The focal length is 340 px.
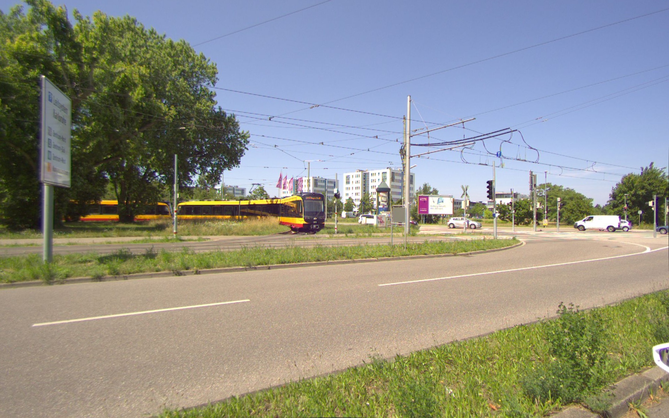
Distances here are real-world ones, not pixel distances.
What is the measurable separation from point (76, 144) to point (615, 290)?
27.9 meters

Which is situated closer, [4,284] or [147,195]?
[4,284]

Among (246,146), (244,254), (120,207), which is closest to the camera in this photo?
(244,254)

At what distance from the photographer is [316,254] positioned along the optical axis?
441 inches

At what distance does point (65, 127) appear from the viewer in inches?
376

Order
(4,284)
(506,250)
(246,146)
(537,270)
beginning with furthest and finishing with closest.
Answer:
(246,146), (506,250), (537,270), (4,284)

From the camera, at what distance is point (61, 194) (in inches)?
881

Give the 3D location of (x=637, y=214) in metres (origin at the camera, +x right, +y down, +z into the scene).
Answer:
(50.64, 0.40, 57.90)

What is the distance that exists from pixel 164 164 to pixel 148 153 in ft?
6.17

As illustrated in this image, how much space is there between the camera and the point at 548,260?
11647 millimetres

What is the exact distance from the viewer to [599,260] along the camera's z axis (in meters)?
11.3

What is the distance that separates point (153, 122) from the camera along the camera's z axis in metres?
28.7

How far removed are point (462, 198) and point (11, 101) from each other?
113ft

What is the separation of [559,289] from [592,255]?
7.76 m

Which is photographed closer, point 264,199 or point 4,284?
point 4,284

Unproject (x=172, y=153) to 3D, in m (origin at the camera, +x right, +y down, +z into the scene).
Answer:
(-16.27, -5.49, 33.98)

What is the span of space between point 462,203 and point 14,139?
112 ft

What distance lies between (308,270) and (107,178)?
4052cm

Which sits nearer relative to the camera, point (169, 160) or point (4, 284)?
point (4, 284)

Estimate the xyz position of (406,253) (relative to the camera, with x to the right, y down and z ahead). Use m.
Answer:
(2.63, 1.54, 12.97)

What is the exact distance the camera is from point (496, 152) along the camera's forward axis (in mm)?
23452

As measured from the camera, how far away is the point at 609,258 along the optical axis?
11.7m

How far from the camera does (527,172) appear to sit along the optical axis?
38189 millimetres
